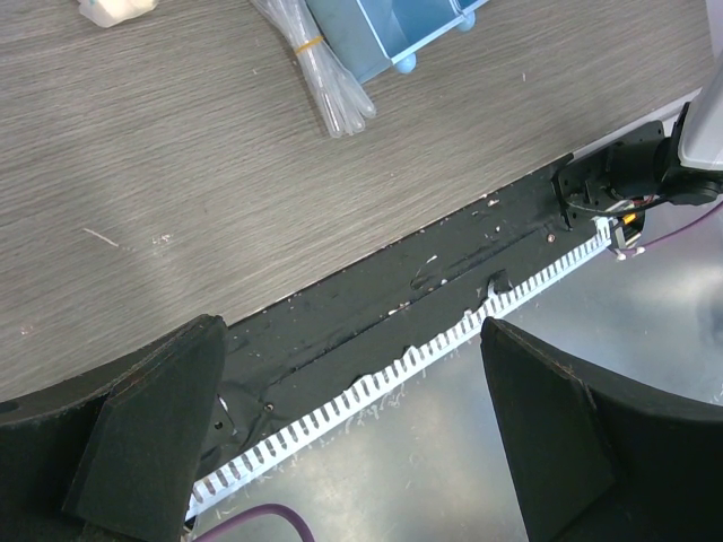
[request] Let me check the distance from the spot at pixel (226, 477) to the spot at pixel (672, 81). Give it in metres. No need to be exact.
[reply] 0.70 m
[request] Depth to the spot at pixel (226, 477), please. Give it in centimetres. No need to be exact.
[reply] 36 cm
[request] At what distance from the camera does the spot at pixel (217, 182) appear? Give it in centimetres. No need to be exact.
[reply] 34 cm
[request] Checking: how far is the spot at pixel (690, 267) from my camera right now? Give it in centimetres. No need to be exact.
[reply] 63 cm
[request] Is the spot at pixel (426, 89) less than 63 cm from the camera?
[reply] yes
